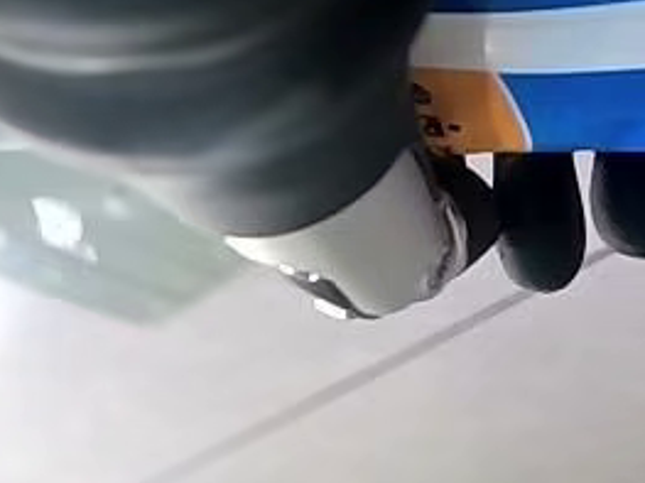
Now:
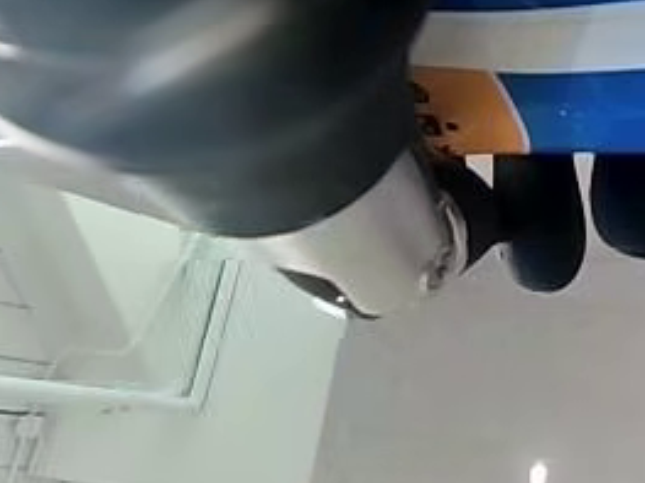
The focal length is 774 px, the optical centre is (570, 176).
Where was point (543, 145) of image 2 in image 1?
on the gripper
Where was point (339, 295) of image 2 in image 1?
on the gripper
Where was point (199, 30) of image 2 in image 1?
moved
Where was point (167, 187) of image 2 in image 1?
on the gripper
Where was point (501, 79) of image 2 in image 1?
moved
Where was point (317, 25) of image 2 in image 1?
on the gripper
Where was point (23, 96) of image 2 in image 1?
on the gripper
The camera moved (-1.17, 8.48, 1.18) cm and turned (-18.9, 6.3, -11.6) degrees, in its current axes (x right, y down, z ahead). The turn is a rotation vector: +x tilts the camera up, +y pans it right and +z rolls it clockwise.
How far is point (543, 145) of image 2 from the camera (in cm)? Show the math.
Same point in image 1: it moves with the camera, so can't triangulate
Depth by eye ≈ 10.3 cm
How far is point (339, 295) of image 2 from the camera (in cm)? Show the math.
Same point in image 1: it moves with the camera, so can't triangulate
Depth by eye ≈ 10.0 cm
